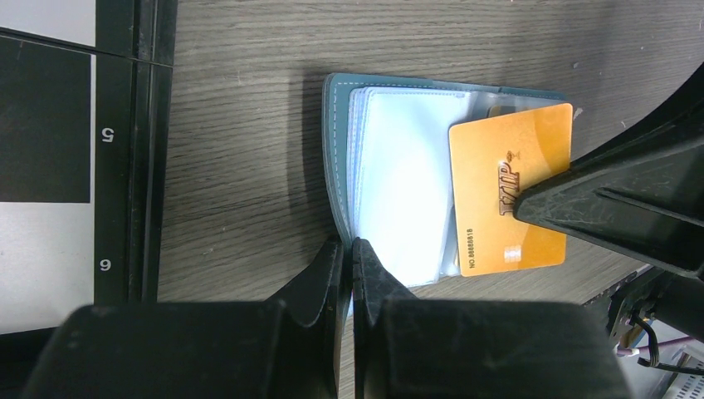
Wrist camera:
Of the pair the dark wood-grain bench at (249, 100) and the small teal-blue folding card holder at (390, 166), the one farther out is the small teal-blue folding card holder.
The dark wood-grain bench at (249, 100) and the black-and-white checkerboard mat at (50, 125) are 5.5 cm apart.
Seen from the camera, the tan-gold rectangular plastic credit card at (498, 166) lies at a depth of 17.1 cm.
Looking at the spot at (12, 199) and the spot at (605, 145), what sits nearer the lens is the spot at (12, 199).
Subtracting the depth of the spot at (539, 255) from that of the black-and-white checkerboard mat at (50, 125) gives -11.0 cm.
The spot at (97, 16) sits 7.7 cm from the camera.
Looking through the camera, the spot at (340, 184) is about 13.7 cm away.
